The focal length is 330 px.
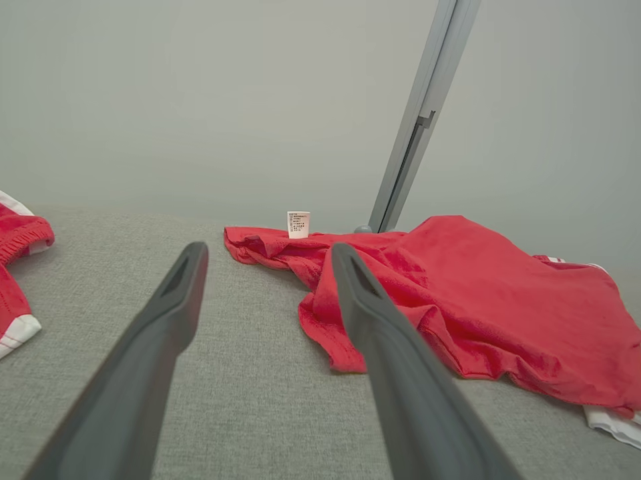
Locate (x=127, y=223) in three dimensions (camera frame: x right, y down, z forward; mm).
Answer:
(-222, -19, 351)

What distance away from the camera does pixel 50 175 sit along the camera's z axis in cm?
61.0

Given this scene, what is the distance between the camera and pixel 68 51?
1.659ft

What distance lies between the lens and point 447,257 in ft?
1.277

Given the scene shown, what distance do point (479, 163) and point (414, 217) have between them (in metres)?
0.169

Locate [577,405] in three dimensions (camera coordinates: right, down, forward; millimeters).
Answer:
(184, 119, 252)

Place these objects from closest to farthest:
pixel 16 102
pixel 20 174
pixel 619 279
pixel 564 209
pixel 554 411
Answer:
pixel 554 411 → pixel 619 279 → pixel 16 102 → pixel 20 174 → pixel 564 209

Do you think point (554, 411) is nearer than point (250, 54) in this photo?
Yes

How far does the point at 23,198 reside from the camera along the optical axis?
24.52 inches

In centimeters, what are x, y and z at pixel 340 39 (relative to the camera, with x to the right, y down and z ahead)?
(3.6, -35.1, 56.3)

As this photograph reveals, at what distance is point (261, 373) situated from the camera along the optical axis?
0.705 ft

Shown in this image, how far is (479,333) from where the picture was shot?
26.4cm

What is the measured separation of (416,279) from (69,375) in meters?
0.291

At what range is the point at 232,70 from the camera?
0.563 metres

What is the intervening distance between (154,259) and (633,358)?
405mm

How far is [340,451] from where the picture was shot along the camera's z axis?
185 millimetres

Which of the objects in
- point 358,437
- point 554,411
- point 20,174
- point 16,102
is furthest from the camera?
point 20,174

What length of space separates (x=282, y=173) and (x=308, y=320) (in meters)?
0.468

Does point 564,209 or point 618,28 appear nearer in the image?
point 618,28

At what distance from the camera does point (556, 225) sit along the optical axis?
81.2cm

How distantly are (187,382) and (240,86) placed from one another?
0.538 metres

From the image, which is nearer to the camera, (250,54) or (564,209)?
(250,54)

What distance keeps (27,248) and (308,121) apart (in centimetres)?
50.1
